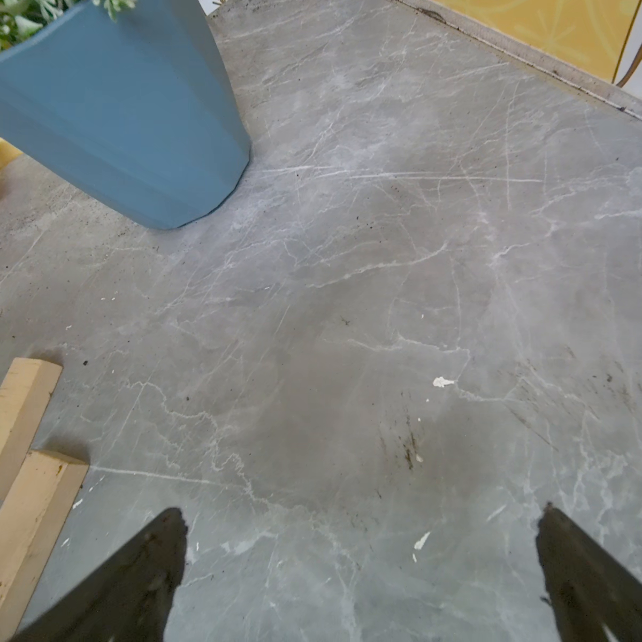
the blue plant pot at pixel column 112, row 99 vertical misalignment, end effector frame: 10.0 cm up
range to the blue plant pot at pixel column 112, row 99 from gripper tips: 20.6 cm
